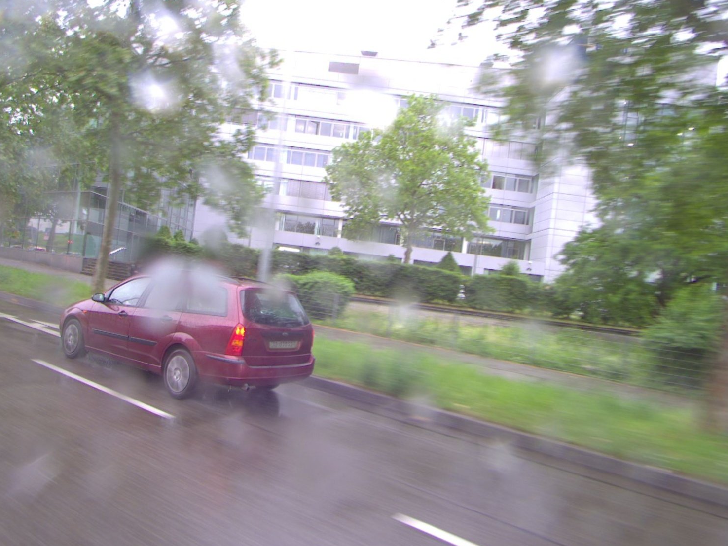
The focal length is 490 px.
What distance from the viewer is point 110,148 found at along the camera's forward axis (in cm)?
1767

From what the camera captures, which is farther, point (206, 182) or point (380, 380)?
point (206, 182)

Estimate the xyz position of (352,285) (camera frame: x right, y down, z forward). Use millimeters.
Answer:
(-560, 532, 21830)

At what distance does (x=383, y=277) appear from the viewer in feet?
86.7

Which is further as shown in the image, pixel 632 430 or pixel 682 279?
pixel 682 279

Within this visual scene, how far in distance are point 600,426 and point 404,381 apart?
2.71 metres

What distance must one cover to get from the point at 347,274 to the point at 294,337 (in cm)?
2083

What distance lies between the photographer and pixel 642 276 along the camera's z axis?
19.8m

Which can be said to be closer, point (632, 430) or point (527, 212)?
point (632, 430)

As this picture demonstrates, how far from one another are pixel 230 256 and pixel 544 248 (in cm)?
3840

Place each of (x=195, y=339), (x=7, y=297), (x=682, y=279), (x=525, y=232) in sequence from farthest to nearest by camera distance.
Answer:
(x=525, y=232) → (x=682, y=279) → (x=7, y=297) → (x=195, y=339)

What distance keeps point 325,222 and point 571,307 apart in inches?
1439

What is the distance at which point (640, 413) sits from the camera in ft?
24.8

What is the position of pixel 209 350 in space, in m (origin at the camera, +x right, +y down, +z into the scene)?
(-1.79, 0.87, 5.51)

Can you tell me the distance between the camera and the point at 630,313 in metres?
23.0

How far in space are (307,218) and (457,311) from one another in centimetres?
3658

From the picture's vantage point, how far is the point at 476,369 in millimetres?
10111

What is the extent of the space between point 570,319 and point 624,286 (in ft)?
27.2

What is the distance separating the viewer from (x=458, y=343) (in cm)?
1728

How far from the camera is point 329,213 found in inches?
2269

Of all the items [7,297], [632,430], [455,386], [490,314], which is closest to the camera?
[632,430]

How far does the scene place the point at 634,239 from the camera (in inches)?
793

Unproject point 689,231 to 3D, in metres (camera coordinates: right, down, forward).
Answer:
(7.17, -0.86, 11.30)
